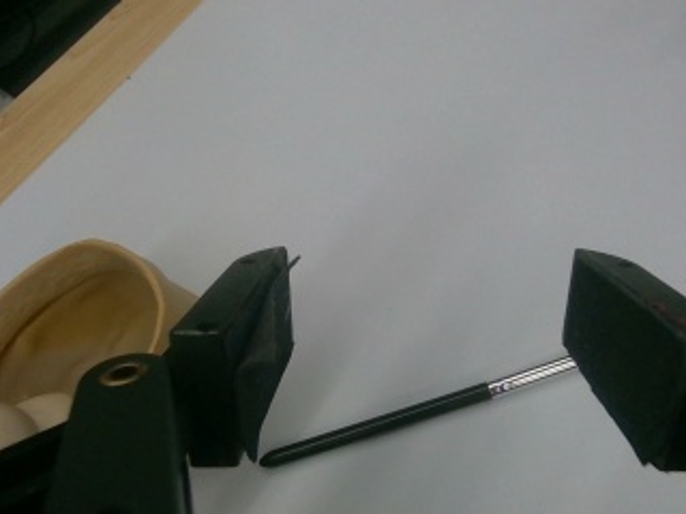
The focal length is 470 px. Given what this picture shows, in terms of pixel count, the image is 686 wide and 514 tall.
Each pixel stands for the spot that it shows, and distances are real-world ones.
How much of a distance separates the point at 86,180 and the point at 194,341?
0.265 metres

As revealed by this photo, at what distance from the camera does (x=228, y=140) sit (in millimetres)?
283

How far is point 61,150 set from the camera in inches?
12.14

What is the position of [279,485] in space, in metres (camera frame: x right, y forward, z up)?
(-0.026, 0.198, -0.096)

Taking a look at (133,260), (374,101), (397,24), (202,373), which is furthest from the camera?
(397,24)

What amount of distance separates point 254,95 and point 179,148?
0.183 ft

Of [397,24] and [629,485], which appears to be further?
[397,24]

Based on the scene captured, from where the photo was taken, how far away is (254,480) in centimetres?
20.1

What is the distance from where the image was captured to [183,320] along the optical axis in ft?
0.245

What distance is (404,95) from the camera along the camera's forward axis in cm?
26.8

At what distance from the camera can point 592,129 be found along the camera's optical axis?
23.3 centimetres

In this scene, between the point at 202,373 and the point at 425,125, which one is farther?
the point at 425,125

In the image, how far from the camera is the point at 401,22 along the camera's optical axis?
0.292 meters

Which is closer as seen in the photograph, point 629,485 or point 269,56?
point 629,485

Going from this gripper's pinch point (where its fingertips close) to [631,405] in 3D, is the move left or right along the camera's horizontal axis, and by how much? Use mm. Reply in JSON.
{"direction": "right", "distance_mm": 29}

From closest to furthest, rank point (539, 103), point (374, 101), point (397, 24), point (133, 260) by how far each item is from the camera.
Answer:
point (133, 260)
point (539, 103)
point (374, 101)
point (397, 24)

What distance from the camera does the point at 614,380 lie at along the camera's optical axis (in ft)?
0.260

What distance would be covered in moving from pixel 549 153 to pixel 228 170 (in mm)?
177

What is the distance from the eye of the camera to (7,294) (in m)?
0.172

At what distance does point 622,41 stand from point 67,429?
307 mm

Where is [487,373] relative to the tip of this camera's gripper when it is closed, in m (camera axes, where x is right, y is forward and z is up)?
(0.043, 0.085, -0.043)

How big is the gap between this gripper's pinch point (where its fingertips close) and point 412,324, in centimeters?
10.4

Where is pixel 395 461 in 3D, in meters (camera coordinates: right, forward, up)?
(0.022, 0.192, -0.085)

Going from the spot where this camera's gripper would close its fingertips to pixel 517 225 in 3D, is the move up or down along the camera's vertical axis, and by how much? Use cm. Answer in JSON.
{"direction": "up", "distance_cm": 2.3}

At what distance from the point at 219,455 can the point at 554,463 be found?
0.505ft

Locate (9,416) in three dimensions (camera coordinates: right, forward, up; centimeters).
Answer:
(-8.8, 13.1, -4.3)

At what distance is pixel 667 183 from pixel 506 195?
3.05 inches
